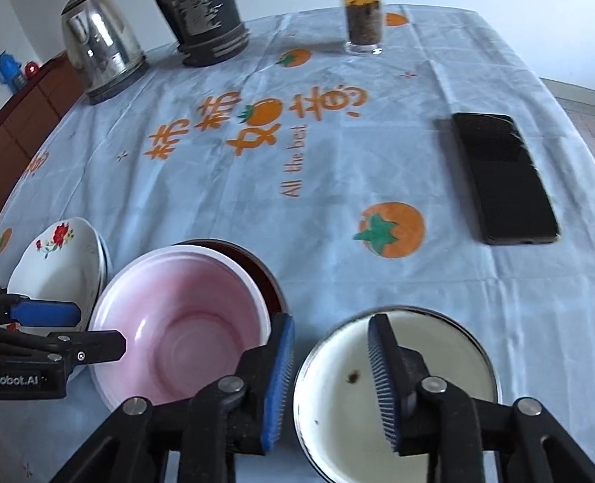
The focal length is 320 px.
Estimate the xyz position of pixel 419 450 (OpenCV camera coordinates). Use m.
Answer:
(0.028, 0.051, 0.062)

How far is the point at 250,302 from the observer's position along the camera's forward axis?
0.17 metres

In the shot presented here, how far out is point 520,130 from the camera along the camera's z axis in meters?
0.28

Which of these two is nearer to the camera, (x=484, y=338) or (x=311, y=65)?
(x=484, y=338)

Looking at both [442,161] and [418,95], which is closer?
[442,161]

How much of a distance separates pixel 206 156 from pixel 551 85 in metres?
2.20

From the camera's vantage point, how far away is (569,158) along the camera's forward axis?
24.2 centimetres

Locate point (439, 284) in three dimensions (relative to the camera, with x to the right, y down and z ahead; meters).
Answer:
(0.100, 0.031, 0.212)

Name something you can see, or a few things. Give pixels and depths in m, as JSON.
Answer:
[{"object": "counter", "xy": [430, 172], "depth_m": 0.268}, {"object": "dark red bowl", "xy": [268, 280], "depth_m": 0.177}]

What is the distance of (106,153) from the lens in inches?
16.18

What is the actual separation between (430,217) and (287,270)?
0.12 meters

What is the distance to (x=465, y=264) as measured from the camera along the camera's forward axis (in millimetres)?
215

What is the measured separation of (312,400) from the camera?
15.2cm

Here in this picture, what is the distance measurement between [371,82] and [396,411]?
386mm

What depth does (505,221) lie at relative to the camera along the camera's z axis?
0.718 feet

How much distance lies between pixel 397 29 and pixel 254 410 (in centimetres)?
59.0

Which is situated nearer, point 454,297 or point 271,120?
point 454,297

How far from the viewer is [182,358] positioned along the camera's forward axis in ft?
0.68
